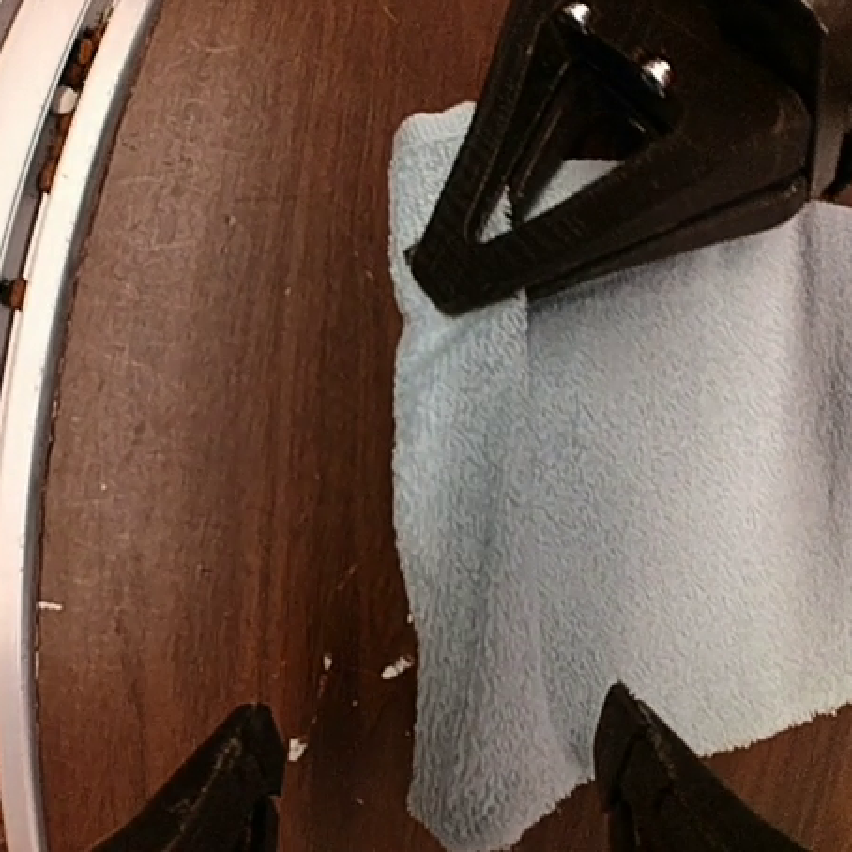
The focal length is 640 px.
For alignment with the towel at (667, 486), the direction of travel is right.
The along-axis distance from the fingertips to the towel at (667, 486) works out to 65 millimeters.
